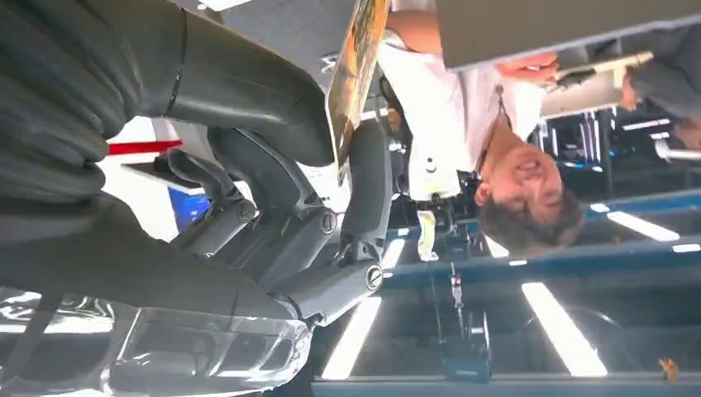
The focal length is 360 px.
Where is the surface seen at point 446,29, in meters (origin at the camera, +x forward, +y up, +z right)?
(0.262, 0.126, 0.070)

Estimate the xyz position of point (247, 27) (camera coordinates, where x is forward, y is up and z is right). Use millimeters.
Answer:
(2489, 1214, -724)

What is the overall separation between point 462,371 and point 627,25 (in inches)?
84.94

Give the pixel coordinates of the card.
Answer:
[357, 74]

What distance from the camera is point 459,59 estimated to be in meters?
0.25

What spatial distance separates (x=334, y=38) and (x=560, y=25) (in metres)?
3.13

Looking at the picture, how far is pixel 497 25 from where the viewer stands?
251 millimetres

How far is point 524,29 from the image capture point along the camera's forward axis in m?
0.24

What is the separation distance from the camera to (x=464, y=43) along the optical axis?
10.04 inches

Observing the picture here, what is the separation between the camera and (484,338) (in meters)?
2.04

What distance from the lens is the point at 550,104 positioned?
263.6 cm

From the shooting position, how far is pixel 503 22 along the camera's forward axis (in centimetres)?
25.0

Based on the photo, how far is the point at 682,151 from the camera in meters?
1.76
